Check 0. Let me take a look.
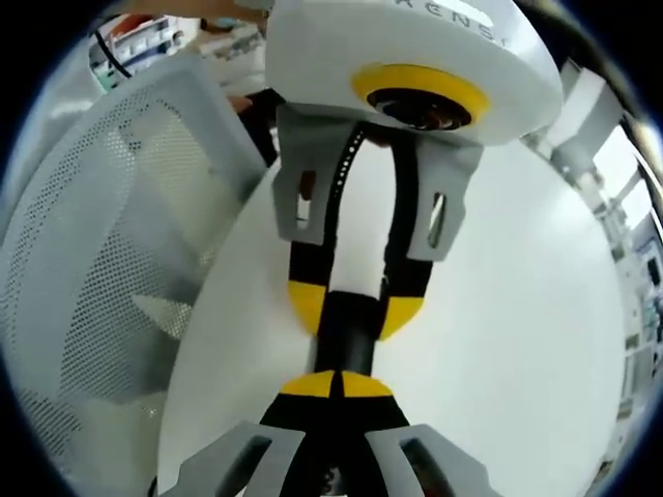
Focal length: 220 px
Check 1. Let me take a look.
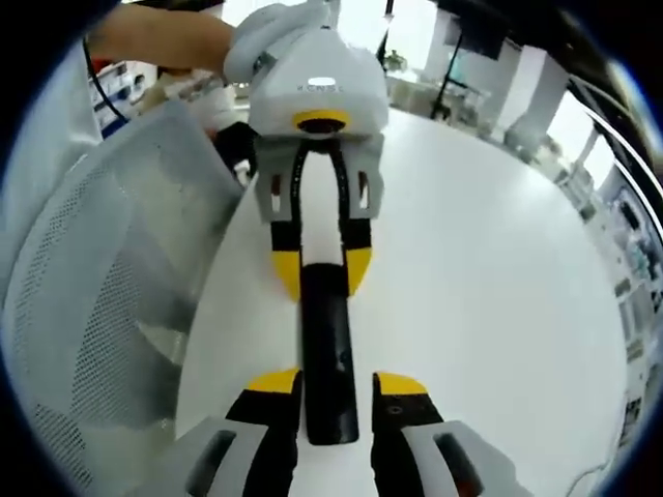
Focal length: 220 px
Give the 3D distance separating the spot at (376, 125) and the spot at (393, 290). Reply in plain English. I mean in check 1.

The spot at (393, 290) lies at a distance from the spot at (376, 125) of about 14.9cm.

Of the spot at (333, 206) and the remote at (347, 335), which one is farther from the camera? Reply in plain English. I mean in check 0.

Of the remote at (347, 335) and the spot at (333, 206), the one with the larger depth is the remote at (347, 335).

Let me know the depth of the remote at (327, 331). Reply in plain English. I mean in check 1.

The remote at (327, 331) lies at roughly 16.5cm from the camera.

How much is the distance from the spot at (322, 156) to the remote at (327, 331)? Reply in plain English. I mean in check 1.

The vector from the spot at (322, 156) to the remote at (327, 331) has a length of 27.1cm.

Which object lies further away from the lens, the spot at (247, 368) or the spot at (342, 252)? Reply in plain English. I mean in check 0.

From the camera's viewpoint, the farther of the spot at (247, 368) and the spot at (342, 252) is the spot at (342, 252).

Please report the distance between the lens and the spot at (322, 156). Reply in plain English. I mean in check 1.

The distance from the camera to the spot at (322, 156) is 31.8cm.

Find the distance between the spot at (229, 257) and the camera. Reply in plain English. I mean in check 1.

The distance between the lens and the spot at (229, 257) is 20.6cm.

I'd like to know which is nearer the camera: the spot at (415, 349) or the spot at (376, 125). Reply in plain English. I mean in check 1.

Of the spot at (415, 349) and the spot at (376, 125), the lower depth value goes to the spot at (376, 125).

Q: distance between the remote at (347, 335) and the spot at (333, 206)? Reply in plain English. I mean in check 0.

A string stretched from the remote at (347, 335) to the spot at (333, 206) would measure 8.1cm.

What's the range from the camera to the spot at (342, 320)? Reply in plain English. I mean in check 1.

In camera coordinates, the spot at (342, 320) has a depth of 17.3cm.

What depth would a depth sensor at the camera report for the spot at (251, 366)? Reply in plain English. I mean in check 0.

The scene depth at the spot at (251, 366) is 13.5cm.

